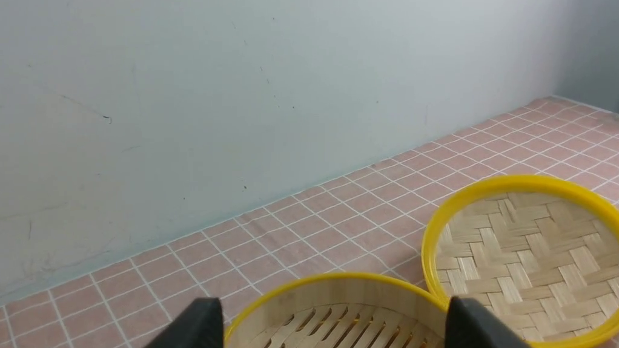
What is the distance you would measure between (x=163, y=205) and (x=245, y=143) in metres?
0.134

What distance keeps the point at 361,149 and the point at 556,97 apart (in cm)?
45.5

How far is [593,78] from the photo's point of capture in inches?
43.98

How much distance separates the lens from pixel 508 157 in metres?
0.848

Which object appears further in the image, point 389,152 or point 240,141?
point 389,152

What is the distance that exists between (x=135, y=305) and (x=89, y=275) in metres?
0.088

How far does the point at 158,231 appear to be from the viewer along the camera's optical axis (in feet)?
2.311

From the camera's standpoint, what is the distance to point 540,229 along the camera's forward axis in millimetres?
614

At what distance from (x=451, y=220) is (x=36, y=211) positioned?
0.470 metres

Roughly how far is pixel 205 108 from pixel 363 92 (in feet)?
0.818

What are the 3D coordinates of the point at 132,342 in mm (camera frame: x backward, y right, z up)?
(-537, -174, -167)

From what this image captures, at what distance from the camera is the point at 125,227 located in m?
0.688

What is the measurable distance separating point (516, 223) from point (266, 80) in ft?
1.153

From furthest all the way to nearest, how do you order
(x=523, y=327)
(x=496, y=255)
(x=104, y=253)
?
(x=104, y=253), (x=496, y=255), (x=523, y=327)

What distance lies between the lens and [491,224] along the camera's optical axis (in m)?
0.624

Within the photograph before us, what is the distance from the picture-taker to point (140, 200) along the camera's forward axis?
0.682 m

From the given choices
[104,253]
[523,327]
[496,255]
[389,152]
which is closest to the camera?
[523,327]

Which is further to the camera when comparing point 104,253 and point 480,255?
point 104,253

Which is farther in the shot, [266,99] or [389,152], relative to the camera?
[389,152]

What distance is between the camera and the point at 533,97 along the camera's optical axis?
3.416 ft

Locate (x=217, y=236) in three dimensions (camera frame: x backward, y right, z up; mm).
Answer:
(-688, -116, -80)

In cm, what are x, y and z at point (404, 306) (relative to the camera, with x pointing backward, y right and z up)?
(-52.6, 9.2, -12.9)

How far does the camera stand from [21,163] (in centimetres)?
58.9
